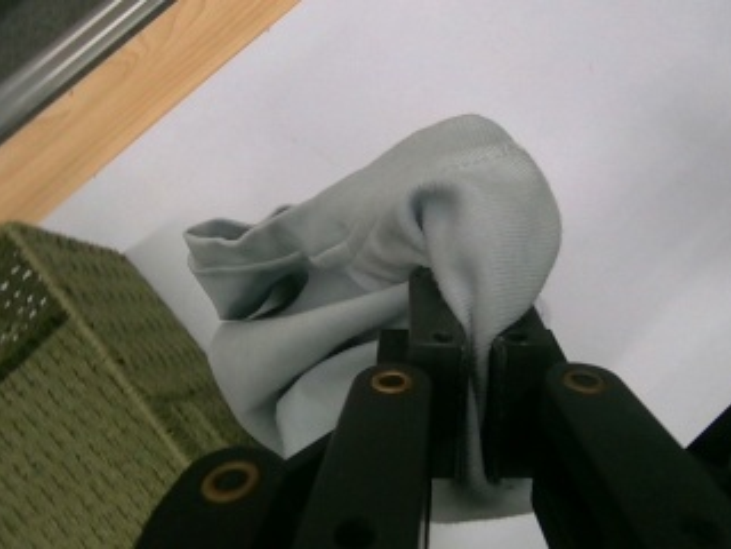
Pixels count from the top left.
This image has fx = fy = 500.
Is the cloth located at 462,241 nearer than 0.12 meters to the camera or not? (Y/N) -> Y
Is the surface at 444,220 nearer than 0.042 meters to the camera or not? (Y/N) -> N
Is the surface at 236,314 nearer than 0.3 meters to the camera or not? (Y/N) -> Y
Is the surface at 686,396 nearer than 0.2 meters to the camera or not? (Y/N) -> N
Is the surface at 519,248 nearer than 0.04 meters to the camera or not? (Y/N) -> N
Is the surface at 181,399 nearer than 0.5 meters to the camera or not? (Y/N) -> Y
